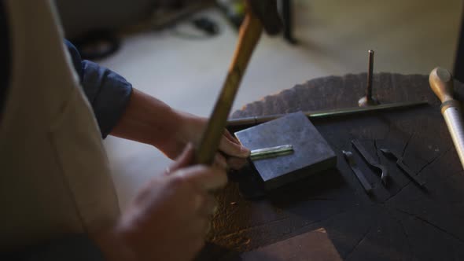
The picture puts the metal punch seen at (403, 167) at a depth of 0.901 metres.
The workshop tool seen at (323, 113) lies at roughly 0.986 metres from the camera.
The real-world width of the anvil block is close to 0.098 metres.
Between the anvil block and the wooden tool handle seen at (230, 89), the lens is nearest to the wooden tool handle.
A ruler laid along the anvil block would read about 0.138 metres.
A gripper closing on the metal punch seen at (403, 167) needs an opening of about 0.007 metres.
